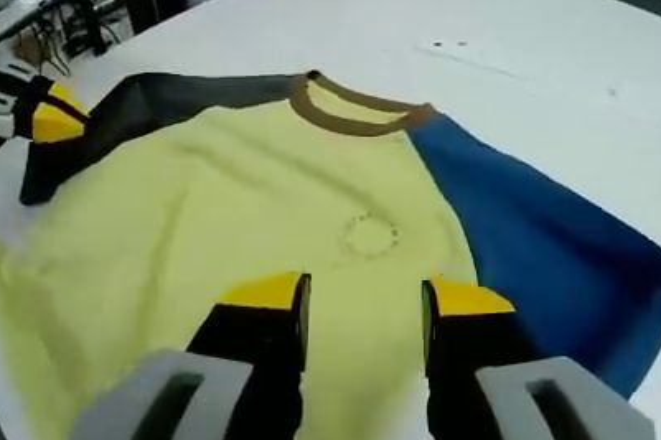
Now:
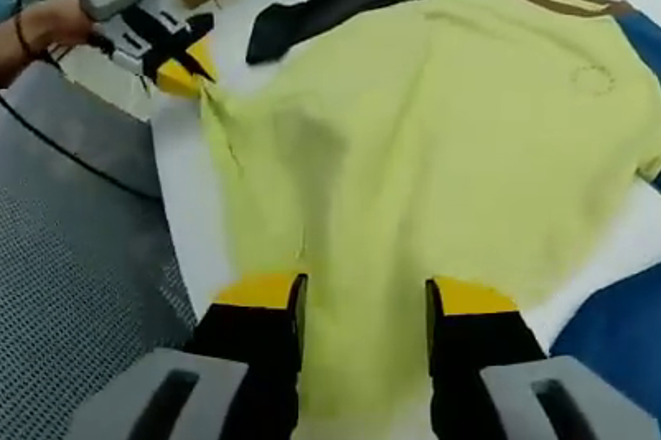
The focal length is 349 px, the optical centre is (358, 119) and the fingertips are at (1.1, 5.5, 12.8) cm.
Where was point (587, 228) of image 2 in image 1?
out of view
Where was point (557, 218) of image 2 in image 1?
out of view
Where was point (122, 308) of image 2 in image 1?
out of view
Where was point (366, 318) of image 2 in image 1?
out of view
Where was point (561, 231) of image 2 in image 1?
out of view
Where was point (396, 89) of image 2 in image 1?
[141, 263]
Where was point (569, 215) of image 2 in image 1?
[334, 437]
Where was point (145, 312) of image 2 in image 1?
out of view
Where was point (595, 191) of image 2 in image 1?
[363, 411]
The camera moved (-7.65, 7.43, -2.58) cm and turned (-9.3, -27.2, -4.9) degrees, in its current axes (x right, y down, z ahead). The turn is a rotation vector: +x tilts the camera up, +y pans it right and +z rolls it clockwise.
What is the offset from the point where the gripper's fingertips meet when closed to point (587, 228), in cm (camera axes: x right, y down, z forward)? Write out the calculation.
Match in image 1: out of view, so can't triangulate
Depth by eye: about 14.1 cm
Right of the camera: about 11.5 cm
Down from the camera: about 5.4 cm
From the fingertips = (right, down, depth) - fingertips = (11.5, 5.4, 14.1) - (1.1, 5.5, 12.8) = (10.4, -0.1, 1.3) cm
Would closing now pinch that exact spot? no
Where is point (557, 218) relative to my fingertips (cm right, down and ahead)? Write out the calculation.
Match in image 1: out of view, so can't triangulate
Depth by eye: about 15.3 cm
Right of the camera: about 10.2 cm
Down from the camera: about 5.1 cm
From the fingertips = (right, down, depth) - fingertips = (10.2, 5.1, 15.3) - (1.1, 5.5, 12.8) = (9.1, -0.4, 2.5) cm
Would closing now pinch that exact spot? no
